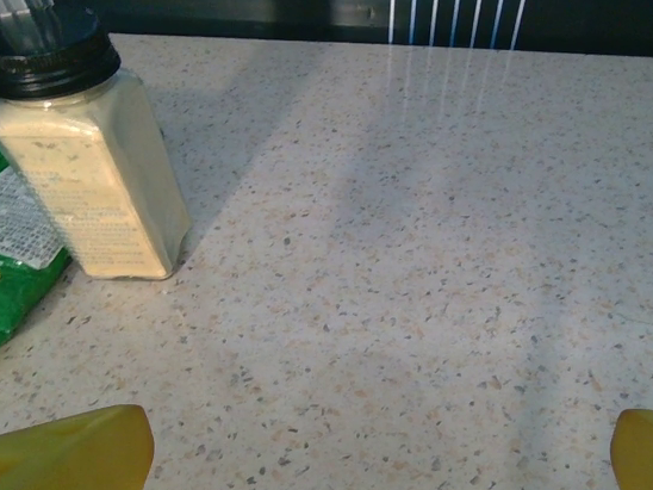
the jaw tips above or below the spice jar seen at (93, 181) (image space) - below
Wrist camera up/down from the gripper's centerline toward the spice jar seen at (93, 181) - up
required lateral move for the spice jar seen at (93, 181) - left
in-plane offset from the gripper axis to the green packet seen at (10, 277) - 15.9cm to the left and 2.1cm down
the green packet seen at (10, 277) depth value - 19.6cm
